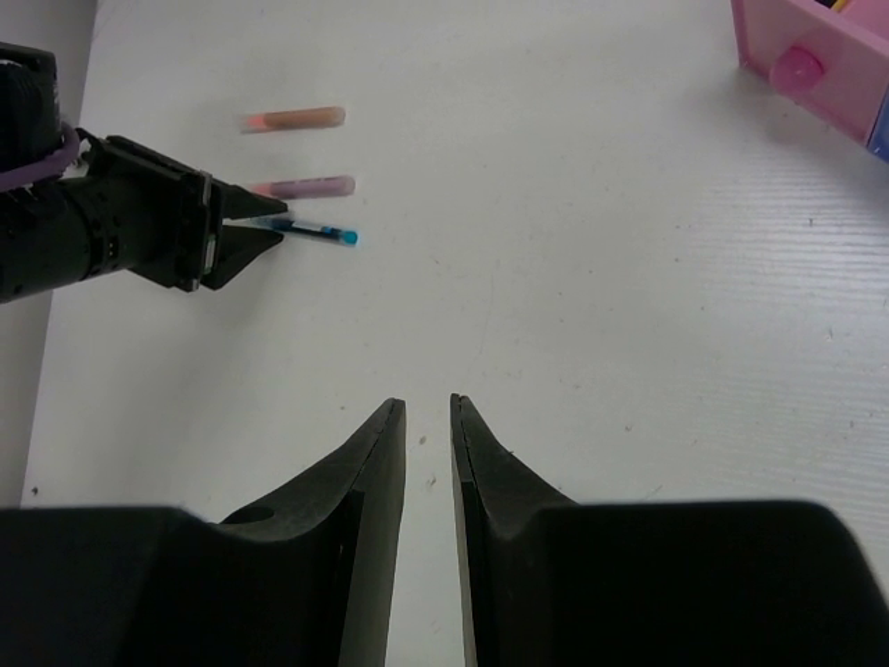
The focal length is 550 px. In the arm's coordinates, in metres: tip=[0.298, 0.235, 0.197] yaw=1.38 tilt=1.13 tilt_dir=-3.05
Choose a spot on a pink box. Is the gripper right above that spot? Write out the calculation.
Pink box: pixel (823, 56)
Spot straight below the gripper: (606, 421)
Gap right in the picture ≈ 0.110 m
Gap up in the picture ≈ 0.137 m
Picture right, in the arm's axes = (cos(yaw), sin(yaw)) = (cos(1.38), sin(1.38)) = (0.190, 0.982)
Picture up, in the arm's axes = (-sin(yaw), cos(yaw)) = (-0.982, 0.190)
Move = gap right * picture right + gap up * picture up = 0.110 * (0.190, 0.982) + 0.137 * (-0.982, 0.190) = (-0.114, 0.134) m
Goal = tip + move = (0.298, 0.235) + (-0.114, 0.134) = (0.184, 0.369) m
Length of the move = sqrt((-0.114)^2 + 0.134^2) = 0.176 m
Lined up (within 0.02 m)? 0.176 >= 0.02, so no
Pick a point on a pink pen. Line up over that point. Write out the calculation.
Pink pen: pixel (338, 186)
Spot straight below the gripper: (606, 421)
Gap right in the picture ≈ -0.184 m
Gap up in the picture ≈ 0.175 m
Picture right, in the arm's axes = (cos(yaw), sin(yaw)) = (cos(1.38), sin(1.38)) = (0.190, 0.982)
Picture up, in the arm's axes = (-sin(yaw), cos(yaw)) = (-0.982, 0.190)
Move = gap right * picture right + gap up * picture up = -0.184 * (0.190, 0.982) + 0.175 * (-0.982, 0.190) = (-0.207, -0.147) m
Goal = tip + move = (0.298, 0.235) + (-0.207, -0.147) = (0.091, 0.088) m
Length of the move = sqrt((-0.207)^2 + (-0.147)^2) = 0.254 m
Lined up before moving (within 0.02 m)? 0.254 >= 0.02, so no
